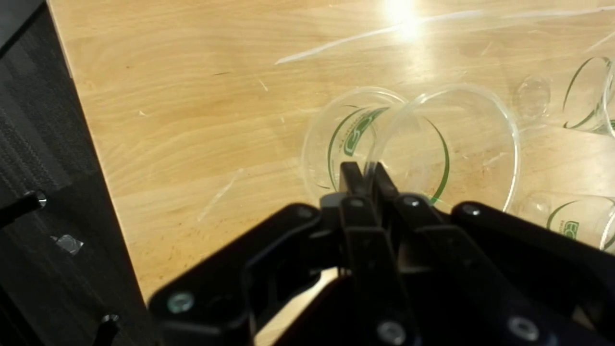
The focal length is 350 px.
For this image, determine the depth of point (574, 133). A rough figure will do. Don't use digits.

Forty-two centimetres

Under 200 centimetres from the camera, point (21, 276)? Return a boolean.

True

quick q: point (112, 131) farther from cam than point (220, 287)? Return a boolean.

True

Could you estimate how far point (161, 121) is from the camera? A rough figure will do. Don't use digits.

Thirty-one centimetres

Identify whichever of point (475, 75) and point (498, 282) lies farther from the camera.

Point (475, 75)

